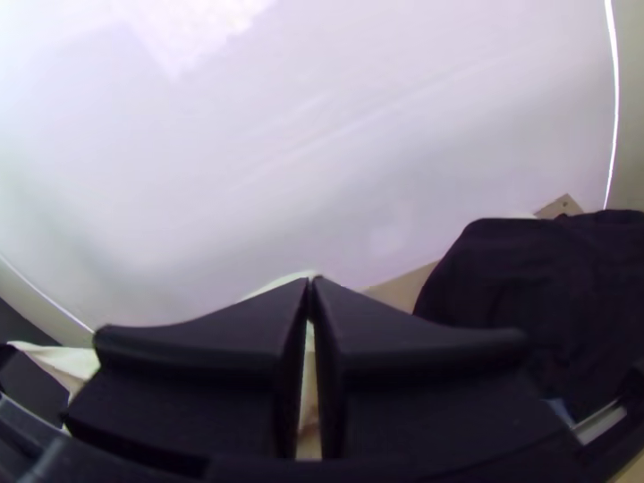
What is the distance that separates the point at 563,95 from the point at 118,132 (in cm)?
82.8

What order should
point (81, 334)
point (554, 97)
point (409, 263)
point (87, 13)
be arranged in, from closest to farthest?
point (87, 13) → point (554, 97) → point (409, 263) → point (81, 334)

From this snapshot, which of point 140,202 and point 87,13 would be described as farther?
point 140,202

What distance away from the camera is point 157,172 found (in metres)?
0.48

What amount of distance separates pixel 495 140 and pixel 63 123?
0.81 metres

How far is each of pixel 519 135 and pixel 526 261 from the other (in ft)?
1.18

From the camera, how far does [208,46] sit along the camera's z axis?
0.35 m

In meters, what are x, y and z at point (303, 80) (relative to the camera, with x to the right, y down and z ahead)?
(-0.025, -0.229, 0.397)

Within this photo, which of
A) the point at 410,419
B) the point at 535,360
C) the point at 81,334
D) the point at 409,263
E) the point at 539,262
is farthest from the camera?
the point at 81,334

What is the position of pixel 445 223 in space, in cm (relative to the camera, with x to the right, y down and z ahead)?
(25.5, -3.3, 59.8)

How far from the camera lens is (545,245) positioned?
242 mm

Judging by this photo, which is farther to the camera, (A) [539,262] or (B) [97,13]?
(B) [97,13]

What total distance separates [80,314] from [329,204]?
100.5 cm

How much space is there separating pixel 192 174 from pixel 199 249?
0.19 meters

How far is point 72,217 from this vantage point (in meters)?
0.54

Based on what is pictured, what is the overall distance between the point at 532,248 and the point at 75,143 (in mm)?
719

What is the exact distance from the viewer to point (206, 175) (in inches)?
19.56

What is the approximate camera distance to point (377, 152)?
484mm

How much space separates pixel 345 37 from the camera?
1.159ft

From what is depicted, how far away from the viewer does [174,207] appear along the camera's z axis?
539 mm

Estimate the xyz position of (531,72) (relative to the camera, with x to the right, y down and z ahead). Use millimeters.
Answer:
(370, -277, 380)

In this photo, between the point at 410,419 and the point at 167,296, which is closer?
the point at 410,419

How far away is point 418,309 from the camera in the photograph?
30.3 centimetres
